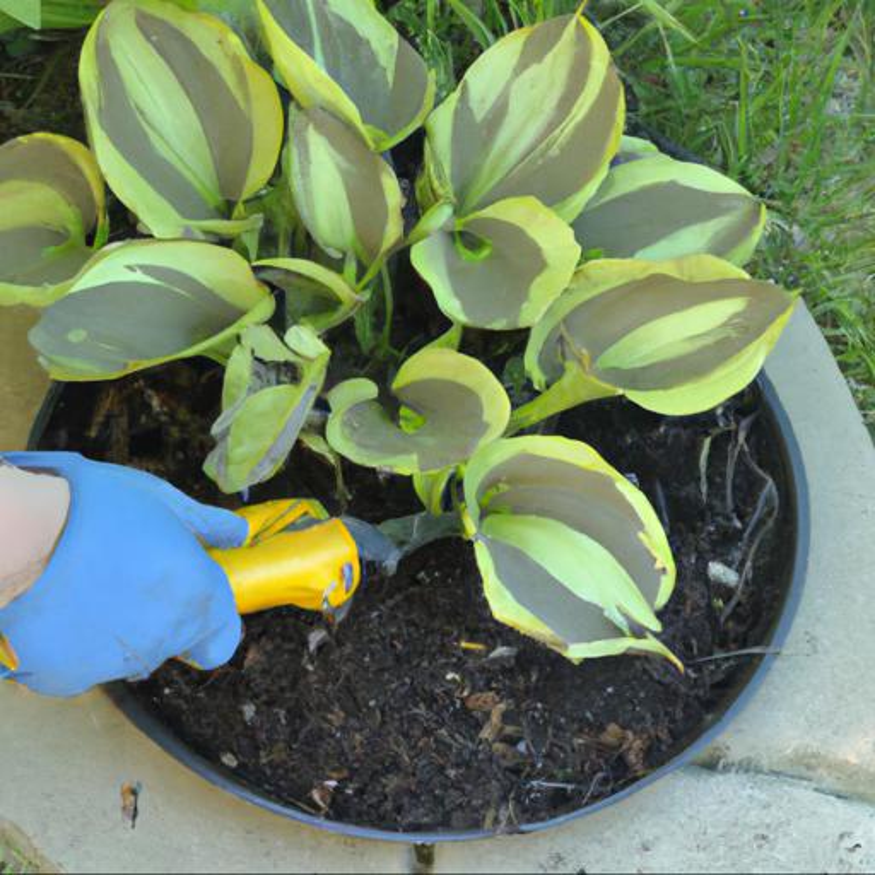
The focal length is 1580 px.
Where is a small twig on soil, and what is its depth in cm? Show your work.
Position in the image: (757, 527)
Opposite edges: (723, 624), (742, 424)
Apparent size = √((742 - 723)² + (624 - 424)²) = 201 px
True size ≈ 10.4 cm
Distance = focal length × true size / apparent size = 1580 × 10.4 / 201 = 81.8 cm
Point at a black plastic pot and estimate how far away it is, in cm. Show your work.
Position in the image: (692, 744)
Opposite edges: (187, 764), (802, 587)
Apparent size = √((802 - 187)² + (764 - 587)²) = 640 px
True size ≈ 31.6 cm
Distance = focal length × true size / apparent size = 1580 × 31.6 / 640 = 78.0 cm
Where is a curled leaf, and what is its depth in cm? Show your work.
Position in the image: (568, 547)
Opposite edges: (489, 445), (675, 662)
Apparent size = √((675 - 489)² + (662 - 445)²) = 286 px
True size ≈ 12.7 cm
Distance = focal length × true size / apparent size = 1580 × 12.7 / 286 = 70.2 cm
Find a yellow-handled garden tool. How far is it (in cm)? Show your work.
Position in the image: (317, 554)
Opposite edges: (226, 571), (457, 528)
Apparent size = √((457 - 226)² + (571 - 528)²) = 235 px
True size ≈ 10.8 cm
Distance = focal length × true size / apparent size = 1580 × 10.8 / 235 = 72.6 cm
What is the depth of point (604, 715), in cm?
78.5
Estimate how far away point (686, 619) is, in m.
0.80
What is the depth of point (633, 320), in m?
0.72
